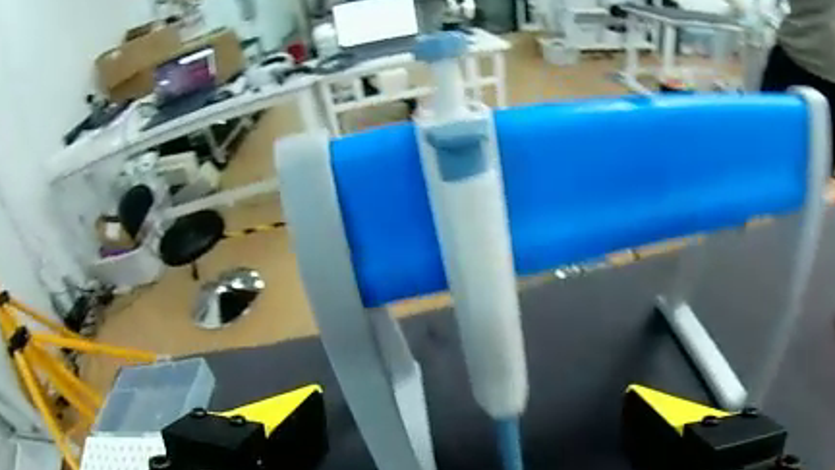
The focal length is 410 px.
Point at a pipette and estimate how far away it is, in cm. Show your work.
Location: (470, 244)
Edges: (445, 263), (510, 254)
Size in the image = √((510 − 445)² + (263 − 254)²) = 66 px
True size ≈ 2.2 cm
Distance from the camera = focal length × true size ÷ size in the image = 410 × 2.2 ÷ 66 = 13.7 cm
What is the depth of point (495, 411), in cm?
16.4
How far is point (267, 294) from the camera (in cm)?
158.6
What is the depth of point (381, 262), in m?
0.16
